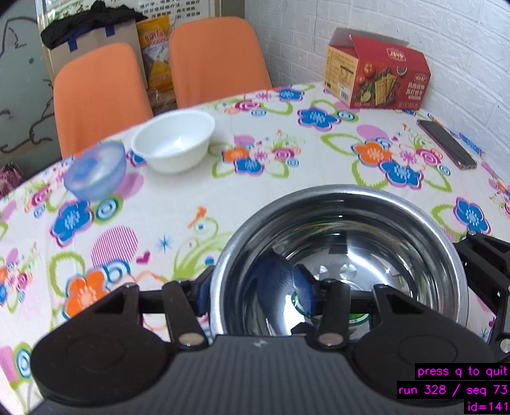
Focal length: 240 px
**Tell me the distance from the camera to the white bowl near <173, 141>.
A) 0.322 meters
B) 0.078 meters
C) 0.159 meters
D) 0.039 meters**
A

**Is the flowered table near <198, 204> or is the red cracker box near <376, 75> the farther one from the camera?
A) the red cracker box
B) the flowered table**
A

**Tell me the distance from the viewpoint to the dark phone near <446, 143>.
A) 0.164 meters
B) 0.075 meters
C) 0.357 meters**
C

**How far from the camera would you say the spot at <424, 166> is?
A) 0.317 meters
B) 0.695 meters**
A

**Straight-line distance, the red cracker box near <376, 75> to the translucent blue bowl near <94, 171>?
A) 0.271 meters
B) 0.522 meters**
B

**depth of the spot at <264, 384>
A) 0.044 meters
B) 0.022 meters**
A

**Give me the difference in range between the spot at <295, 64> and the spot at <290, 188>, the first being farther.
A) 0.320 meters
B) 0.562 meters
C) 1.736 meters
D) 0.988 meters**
B

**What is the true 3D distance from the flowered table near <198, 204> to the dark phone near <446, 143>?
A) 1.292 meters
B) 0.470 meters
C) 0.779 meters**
B

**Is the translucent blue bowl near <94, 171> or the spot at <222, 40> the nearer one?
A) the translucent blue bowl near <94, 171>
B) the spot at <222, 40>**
A

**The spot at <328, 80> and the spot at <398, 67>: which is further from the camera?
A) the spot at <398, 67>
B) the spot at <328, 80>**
B

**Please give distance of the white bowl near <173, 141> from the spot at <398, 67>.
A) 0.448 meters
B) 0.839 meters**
A

